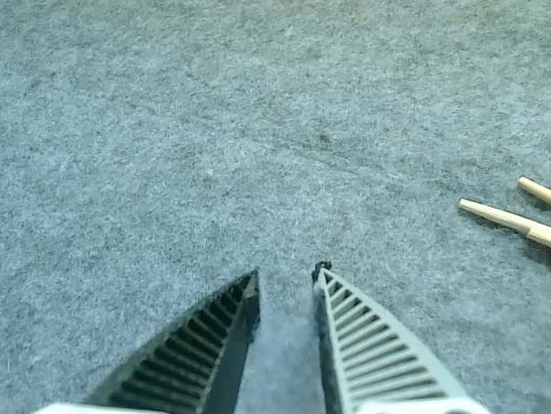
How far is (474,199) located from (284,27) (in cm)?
16.6

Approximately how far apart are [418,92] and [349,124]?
4.1cm

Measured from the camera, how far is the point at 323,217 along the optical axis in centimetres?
20.9

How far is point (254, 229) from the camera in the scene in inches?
8.41

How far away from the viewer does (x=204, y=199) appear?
0.229m

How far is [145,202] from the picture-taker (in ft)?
0.772

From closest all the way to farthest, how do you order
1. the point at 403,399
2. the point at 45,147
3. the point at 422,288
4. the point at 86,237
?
the point at 403,399 → the point at 422,288 → the point at 86,237 → the point at 45,147

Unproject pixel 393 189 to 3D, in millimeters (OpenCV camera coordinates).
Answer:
(55, -8, 209)

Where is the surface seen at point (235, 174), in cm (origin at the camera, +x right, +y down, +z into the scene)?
(-2.0, -1.7, 23.4)

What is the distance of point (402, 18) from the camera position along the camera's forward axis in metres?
0.272

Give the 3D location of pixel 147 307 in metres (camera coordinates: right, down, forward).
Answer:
(-0.057, 0.045, 0.203)

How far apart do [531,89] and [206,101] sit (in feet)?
0.566

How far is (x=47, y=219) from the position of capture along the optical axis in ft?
0.793

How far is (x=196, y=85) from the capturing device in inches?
10.93

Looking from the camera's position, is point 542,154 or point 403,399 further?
point 542,154

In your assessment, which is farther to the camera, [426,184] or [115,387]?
[426,184]

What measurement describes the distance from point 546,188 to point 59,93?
284 millimetres

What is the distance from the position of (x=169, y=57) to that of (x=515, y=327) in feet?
0.814

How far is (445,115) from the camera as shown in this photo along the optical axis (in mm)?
227

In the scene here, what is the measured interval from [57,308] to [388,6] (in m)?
0.251

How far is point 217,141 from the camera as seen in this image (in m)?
0.249

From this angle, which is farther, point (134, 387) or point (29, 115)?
point (29, 115)

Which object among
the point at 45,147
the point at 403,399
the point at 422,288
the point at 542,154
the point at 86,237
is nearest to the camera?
the point at 403,399
